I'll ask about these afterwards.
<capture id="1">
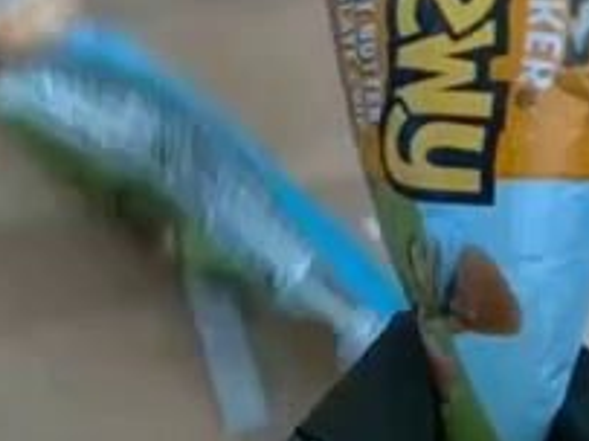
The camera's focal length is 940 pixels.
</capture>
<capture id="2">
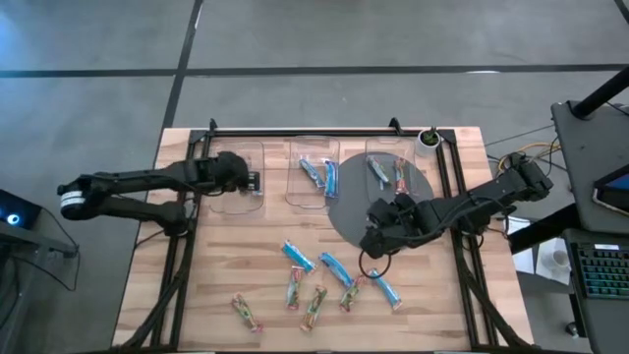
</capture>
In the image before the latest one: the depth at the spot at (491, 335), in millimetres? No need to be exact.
75 millimeters
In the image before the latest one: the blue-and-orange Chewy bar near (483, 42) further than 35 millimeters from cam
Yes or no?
yes
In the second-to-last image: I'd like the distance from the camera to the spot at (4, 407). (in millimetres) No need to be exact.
203 millimeters
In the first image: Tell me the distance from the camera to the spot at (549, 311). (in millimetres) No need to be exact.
74 millimeters
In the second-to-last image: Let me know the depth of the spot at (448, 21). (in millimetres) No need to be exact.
73 millimeters
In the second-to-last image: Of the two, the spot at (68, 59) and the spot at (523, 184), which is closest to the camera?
the spot at (523, 184)
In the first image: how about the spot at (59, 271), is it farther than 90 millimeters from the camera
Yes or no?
yes
